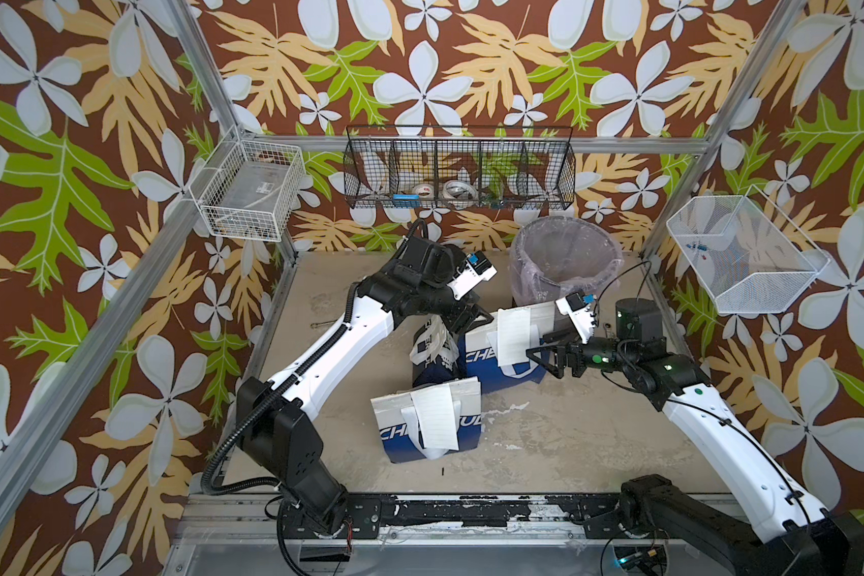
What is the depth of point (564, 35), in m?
0.779
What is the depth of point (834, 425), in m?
0.646
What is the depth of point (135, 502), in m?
0.642
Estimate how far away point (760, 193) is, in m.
0.800
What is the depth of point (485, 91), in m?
0.865
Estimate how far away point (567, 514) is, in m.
0.763
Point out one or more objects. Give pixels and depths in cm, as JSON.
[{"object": "black wire basket", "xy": [394, 166], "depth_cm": 98.5}, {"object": "blue item in black basket", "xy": [400, 200], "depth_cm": 91.8}, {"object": "small middle blue bag", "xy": [435, 370], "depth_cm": 84.3}, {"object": "tape roll in basket", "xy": [458, 192], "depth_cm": 98.9}, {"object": "front white receipt", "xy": [434, 406], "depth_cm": 67.8}, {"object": "black base rail", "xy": [600, 515], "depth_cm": 75.6}]
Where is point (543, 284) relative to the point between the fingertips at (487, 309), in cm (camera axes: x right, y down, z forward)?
12.7, -5.2, 5.1
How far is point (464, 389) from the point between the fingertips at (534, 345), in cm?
17.0
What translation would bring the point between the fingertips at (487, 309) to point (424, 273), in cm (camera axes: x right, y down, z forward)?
-11.9, -6.7, -13.8
